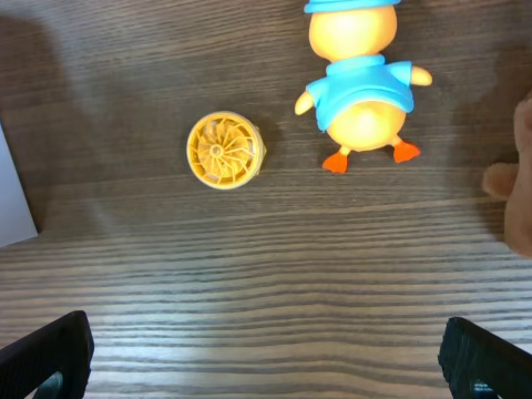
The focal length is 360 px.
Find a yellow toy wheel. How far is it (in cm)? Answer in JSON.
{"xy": [225, 143], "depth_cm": 23.7}
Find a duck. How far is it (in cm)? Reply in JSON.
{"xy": [360, 99], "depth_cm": 19.5}
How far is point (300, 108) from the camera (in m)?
0.224
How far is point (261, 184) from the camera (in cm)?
26.2
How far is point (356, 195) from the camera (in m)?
0.252
